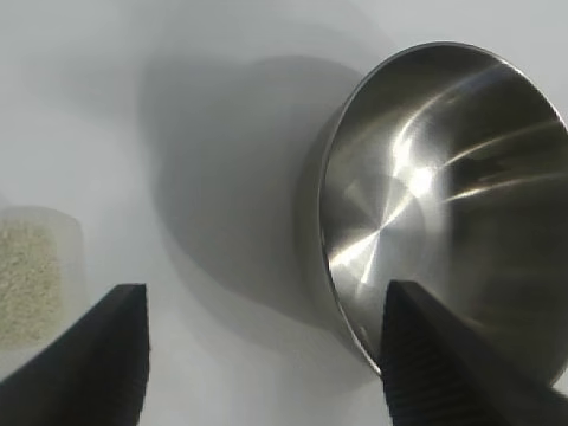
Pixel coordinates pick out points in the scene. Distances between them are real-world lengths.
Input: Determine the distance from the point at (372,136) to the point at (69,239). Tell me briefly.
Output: Roughly 19.2 cm in a straight line.
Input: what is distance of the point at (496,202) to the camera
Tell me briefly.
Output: Looks like 39.1 cm.
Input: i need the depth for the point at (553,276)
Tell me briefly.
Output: I'd estimate 36.8 cm.
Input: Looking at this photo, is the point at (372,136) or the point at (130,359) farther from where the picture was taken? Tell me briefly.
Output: The more distant is the point at (372,136).
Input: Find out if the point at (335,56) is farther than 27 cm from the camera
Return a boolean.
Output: True
